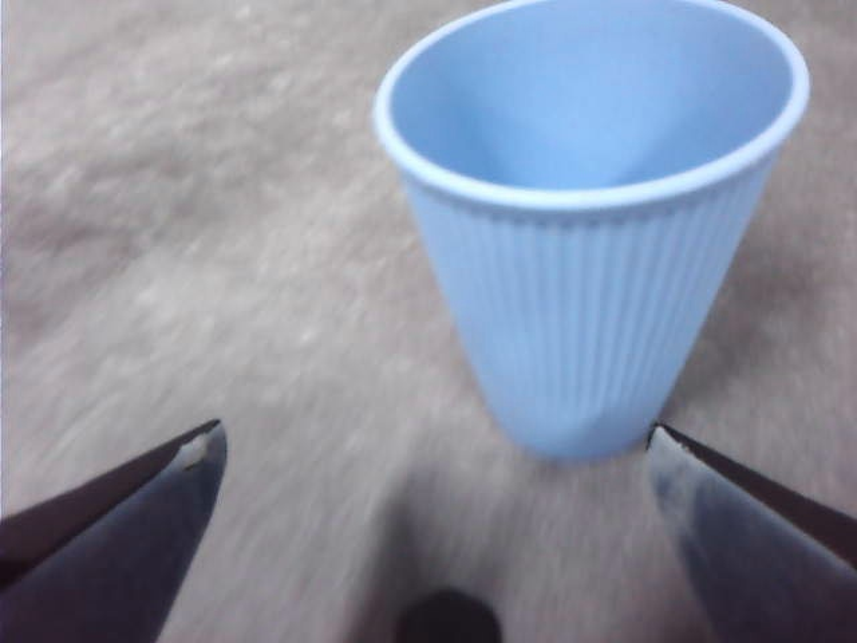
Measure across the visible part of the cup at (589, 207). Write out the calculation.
Real span: about 8.2 cm
Edges: (374, 105), (726, 272)
Span in the image = sqrt((726 - 374)^2 + (272 - 105)^2) = 390 px
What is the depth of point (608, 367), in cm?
13.9
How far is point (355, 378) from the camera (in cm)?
21.8
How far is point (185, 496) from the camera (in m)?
0.11
